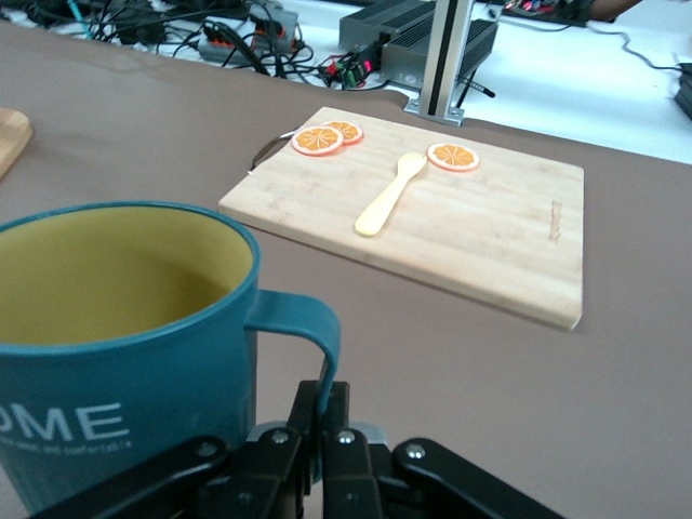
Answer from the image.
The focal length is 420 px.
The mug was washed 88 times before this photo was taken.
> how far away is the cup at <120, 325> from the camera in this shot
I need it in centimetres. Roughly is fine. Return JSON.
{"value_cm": 15}
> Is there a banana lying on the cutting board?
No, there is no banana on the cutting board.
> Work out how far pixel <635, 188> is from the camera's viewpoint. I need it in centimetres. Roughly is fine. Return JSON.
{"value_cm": 48}
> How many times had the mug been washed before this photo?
88 times
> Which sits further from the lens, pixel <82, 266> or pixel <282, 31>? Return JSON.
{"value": "pixel <282, 31>"}
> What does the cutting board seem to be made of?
Light-coloured wood
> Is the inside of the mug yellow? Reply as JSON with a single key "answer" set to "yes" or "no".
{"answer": "yes"}
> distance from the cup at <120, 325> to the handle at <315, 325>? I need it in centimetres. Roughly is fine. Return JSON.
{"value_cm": 8}
